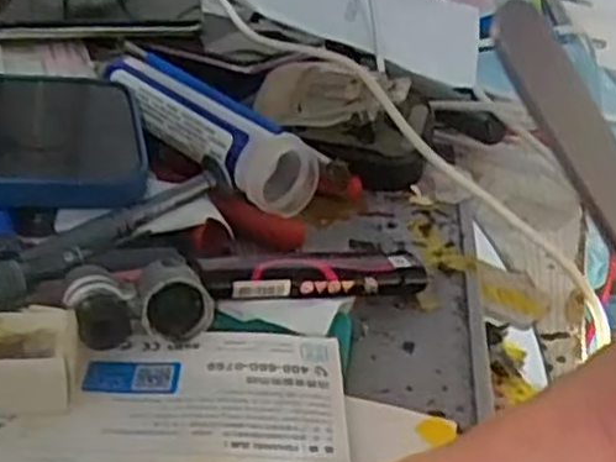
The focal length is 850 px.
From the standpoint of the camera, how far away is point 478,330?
0.927 feet

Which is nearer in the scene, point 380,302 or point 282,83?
point 380,302

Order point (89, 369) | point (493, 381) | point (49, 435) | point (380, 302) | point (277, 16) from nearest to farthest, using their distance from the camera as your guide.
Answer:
point (49, 435), point (89, 369), point (493, 381), point (380, 302), point (277, 16)

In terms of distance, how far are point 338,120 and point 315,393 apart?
0.525 feet

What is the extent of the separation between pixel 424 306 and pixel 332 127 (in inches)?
3.94

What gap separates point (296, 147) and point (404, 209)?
0.188 ft

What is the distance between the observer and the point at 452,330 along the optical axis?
27.9cm

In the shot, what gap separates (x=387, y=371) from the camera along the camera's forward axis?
0.837 ft

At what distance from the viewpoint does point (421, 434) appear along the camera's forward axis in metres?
0.22

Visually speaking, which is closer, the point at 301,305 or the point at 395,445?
the point at 395,445

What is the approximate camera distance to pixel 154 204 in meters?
0.30

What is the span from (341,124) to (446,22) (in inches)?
7.86

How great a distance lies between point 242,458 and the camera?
7.90 inches

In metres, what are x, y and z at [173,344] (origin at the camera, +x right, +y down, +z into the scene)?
(-0.038, 0.032, 0.237)

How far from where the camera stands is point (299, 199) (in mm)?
340

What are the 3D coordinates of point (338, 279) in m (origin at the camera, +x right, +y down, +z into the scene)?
(0.010, 0.016, 0.276)

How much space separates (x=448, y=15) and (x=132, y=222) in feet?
1.01

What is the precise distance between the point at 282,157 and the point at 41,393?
0.15 metres

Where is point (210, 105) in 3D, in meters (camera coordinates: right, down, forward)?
(-0.039, -0.051, 0.343)

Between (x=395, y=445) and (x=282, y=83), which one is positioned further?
(x=282, y=83)

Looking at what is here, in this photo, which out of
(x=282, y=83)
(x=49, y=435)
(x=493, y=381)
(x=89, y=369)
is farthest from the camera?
(x=282, y=83)

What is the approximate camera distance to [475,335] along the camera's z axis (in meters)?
0.28

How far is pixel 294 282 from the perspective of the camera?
0.27 meters
